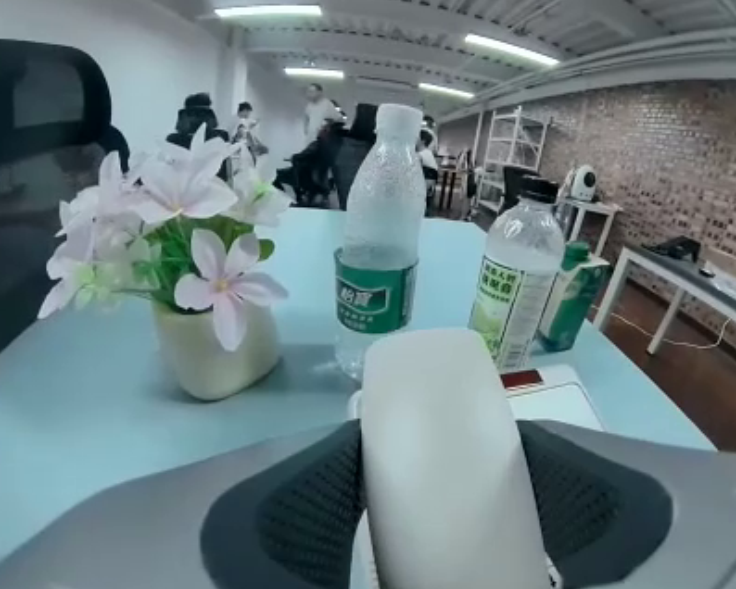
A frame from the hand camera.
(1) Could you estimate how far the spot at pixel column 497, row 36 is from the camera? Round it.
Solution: 9 feet
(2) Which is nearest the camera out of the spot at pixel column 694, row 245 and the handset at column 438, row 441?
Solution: the handset at column 438, row 441
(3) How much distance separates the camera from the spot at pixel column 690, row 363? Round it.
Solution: 4 feet
